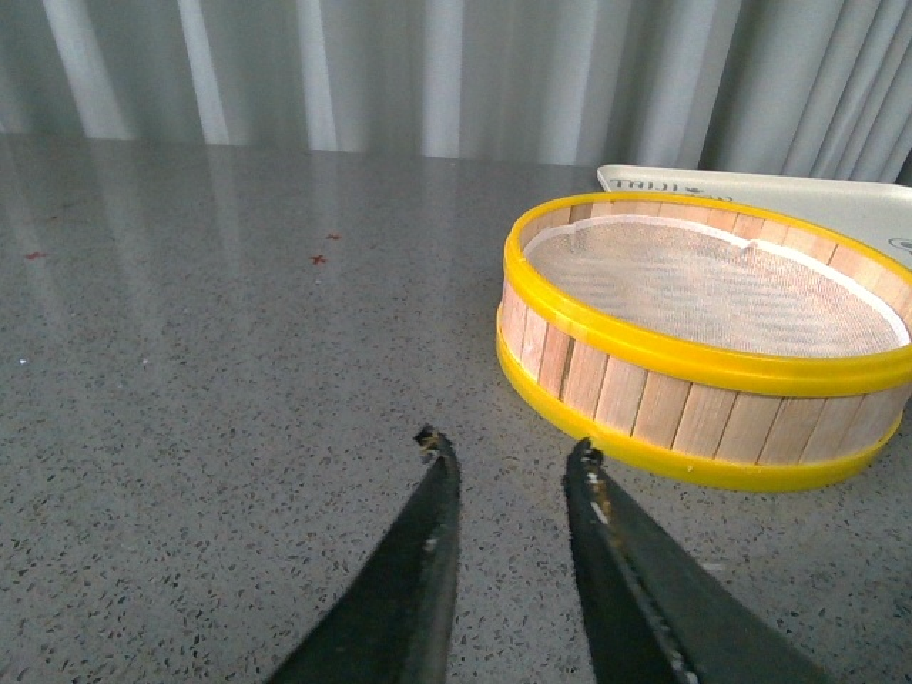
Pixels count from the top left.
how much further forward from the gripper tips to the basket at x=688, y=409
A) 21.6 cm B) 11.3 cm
B

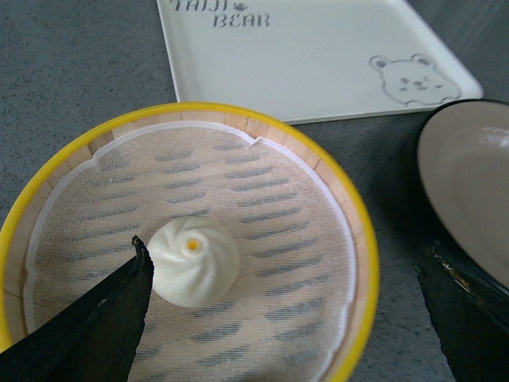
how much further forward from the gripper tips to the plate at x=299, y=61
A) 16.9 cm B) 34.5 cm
B

